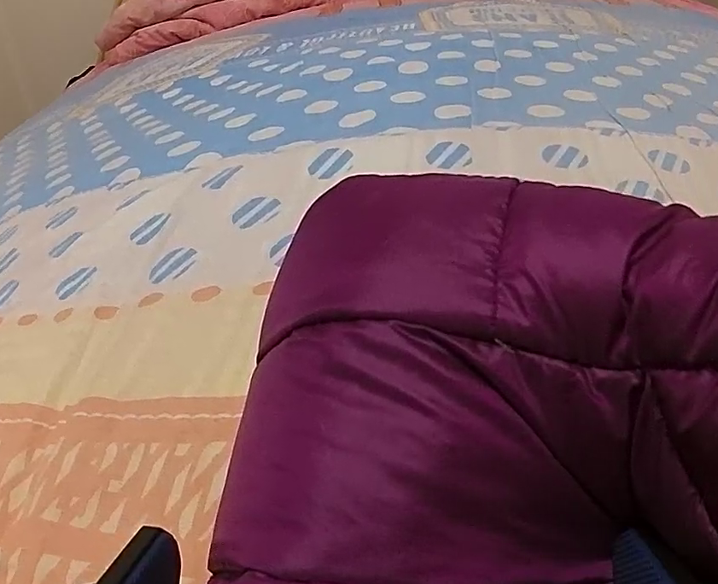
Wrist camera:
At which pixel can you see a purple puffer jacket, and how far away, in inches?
(475, 474), 3.3 in
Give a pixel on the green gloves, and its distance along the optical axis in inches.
not in view
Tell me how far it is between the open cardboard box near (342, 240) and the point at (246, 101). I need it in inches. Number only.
not in the image
